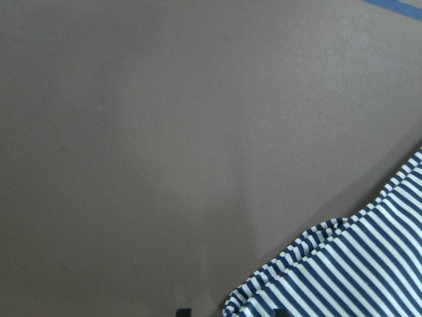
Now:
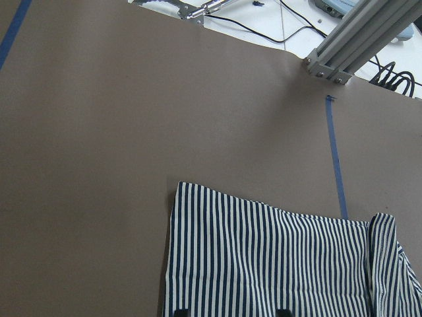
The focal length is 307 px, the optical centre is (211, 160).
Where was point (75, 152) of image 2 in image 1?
out of view
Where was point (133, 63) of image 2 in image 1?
out of view
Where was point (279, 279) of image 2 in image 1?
out of view
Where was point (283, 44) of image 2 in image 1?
out of view
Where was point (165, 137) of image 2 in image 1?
out of view
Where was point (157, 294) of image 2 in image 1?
out of view
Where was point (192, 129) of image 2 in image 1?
out of view
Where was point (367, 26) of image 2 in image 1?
out of view
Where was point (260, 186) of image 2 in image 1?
out of view
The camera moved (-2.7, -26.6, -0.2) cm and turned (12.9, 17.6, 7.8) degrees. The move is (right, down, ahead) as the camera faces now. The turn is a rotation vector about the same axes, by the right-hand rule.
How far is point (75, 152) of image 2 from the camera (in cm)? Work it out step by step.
Match in image 1: out of view, so can't triangulate
Estimated depth ≈ 29.0 cm
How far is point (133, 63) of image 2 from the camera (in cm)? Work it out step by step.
Match in image 1: out of view, so can't triangulate
Estimated depth ≈ 35.5 cm
